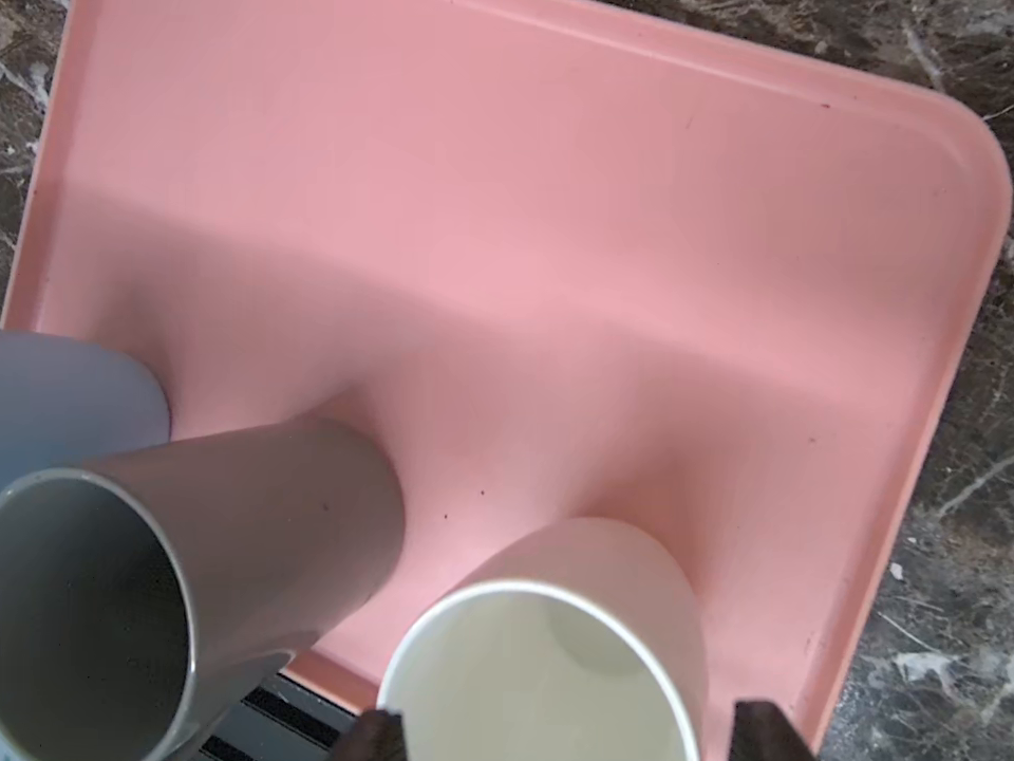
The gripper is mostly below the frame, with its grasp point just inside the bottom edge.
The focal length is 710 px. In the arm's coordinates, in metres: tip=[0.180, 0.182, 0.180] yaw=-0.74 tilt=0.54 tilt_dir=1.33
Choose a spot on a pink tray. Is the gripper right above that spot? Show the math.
Pink tray: pixel (608, 249)
Where the gripper would land: (692, 488)
Error right in the image ≈ -0.030 m
Error up in the image ≈ 0.081 m
Image right, in the arm's axes = (cos(yaw), sin(yaw)) = (cos(-0.74), sin(-0.74)) = (0.738, -0.674)
Image up, in the arm's axes = (-sin(yaw), cos(yaw)) = (0.674, 0.738)
Move = error right · image right + error up · image up = -0.030 · (0.738, -0.674) + 0.081 · (0.674, 0.738) = (0.032, 0.080) m
Target = tip + move = (0.180, 0.182) + (0.032, 0.080) = (0.212, 0.262) m
Distance to move = √(0.032² + 0.080²) = 0.086 m
Lined up (within 0.02 m)? 0.086 ≥ 0.02, so no
